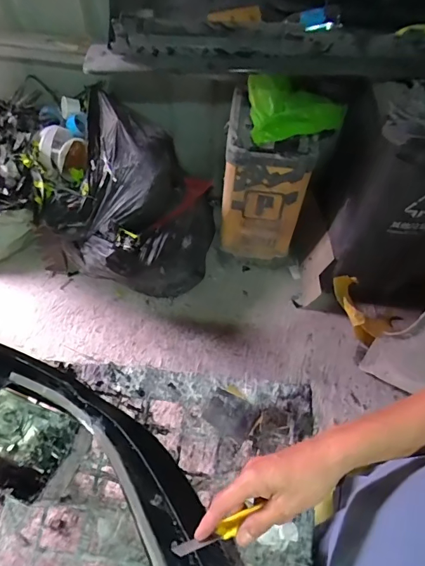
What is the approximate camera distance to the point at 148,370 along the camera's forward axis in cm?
63.2

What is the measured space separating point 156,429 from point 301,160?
3.389 feet

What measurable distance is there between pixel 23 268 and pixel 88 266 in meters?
0.56

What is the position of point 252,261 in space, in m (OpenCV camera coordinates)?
(0.172, -0.095, 1.772)

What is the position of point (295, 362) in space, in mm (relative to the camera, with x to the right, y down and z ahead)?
(320, 308, 1582)

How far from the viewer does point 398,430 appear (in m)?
0.39

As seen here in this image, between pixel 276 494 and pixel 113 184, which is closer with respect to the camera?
pixel 276 494

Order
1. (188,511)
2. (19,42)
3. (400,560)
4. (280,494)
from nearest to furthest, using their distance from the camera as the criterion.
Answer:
(400,560) < (280,494) < (188,511) < (19,42)

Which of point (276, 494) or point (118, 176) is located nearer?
point (276, 494)

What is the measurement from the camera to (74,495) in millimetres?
549

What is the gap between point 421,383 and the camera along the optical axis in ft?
4.67

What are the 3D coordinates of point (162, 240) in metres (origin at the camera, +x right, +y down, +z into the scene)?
(-0.183, -0.153, 1.486)

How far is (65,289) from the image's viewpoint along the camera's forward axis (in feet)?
5.70

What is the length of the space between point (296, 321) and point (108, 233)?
0.82 m

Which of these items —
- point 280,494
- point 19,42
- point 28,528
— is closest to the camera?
point 280,494

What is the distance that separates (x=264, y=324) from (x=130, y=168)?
0.79m

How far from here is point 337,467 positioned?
389mm

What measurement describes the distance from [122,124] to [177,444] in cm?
120.5

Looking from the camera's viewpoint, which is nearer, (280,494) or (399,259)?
(280,494)

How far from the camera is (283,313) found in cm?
170.1

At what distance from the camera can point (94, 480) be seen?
1.827ft

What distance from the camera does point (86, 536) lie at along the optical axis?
1.749ft

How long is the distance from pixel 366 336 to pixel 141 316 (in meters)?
0.91
